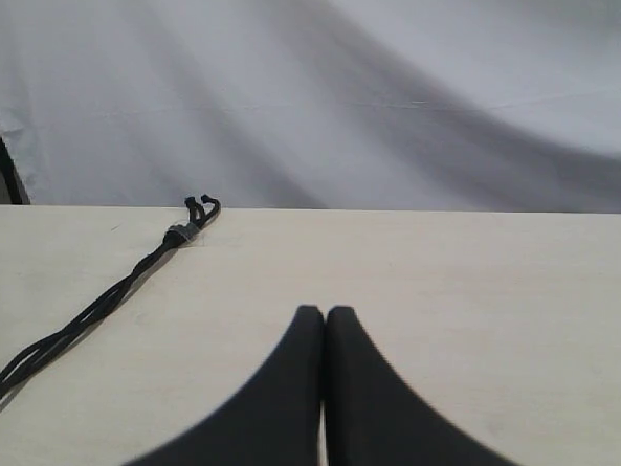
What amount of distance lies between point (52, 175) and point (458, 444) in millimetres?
1298

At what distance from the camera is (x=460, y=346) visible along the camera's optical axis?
44.5cm

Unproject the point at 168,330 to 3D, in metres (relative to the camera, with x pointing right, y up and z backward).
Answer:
(-0.134, -0.092, -0.493)

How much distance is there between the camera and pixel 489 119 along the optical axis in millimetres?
916

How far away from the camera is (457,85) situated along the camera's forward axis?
900mm

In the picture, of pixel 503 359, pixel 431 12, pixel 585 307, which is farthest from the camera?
pixel 431 12

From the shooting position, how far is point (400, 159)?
3.233ft

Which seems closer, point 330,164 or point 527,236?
point 527,236

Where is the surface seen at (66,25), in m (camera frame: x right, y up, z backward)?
(-0.480, 0.408, -1.011)

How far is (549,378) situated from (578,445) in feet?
0.209

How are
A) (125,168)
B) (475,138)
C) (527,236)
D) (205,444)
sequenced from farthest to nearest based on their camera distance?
(125,168)
(475,138)
(527,236)
(205,444)

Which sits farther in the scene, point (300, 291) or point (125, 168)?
point (125, 168)

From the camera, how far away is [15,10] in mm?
1017

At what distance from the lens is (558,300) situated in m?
0.497

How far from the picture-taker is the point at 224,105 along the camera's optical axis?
101.8 centimetres

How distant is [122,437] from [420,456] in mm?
372

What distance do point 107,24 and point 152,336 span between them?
2.464 feet

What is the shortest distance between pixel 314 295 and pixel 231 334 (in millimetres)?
96

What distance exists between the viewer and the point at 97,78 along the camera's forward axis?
1.053 m

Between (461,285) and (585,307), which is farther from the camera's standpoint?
(461,285)

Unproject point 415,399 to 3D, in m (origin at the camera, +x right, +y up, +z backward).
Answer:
(0.016, -0.025, -0.080)

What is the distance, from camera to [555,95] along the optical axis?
874 mm

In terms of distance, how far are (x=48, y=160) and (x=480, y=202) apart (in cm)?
94.7
